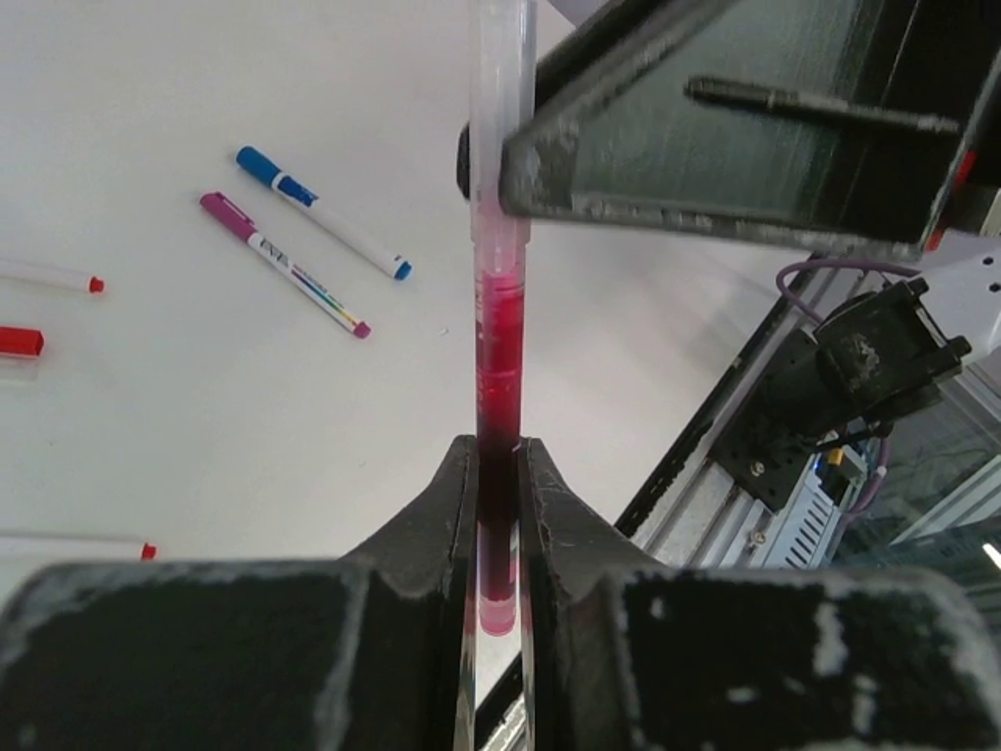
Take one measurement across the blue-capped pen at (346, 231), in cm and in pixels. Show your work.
Actual size ~ 14.5 cm
Edges: (240, 152), (407, 276)
Size in the image = sqrt((407 - 240)**2 + (276 - 152)**2) = 208 px
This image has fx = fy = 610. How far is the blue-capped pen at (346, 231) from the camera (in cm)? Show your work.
Distance from the camera = focal length * actual size / size in the image = 610 * 14.5 / 208 = 42.5 cm
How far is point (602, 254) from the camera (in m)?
0.539
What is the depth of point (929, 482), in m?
0.595
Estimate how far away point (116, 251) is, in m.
0.364
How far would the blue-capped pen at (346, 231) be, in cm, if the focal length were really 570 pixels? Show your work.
Distance from the camera = focal length * actual size / size in the image = 570 * 14.5 / 208 = 39.7 cm
